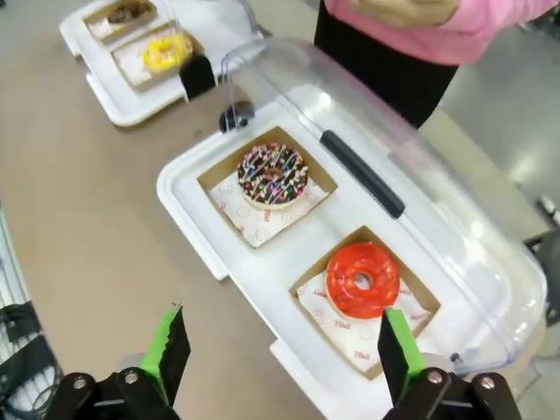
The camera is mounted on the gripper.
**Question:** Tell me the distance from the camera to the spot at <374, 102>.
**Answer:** 34.3 centimeters

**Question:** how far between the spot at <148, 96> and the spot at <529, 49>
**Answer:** 287.1 centimeters

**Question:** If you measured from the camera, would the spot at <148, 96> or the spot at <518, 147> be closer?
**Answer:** The spot at <148, 96>

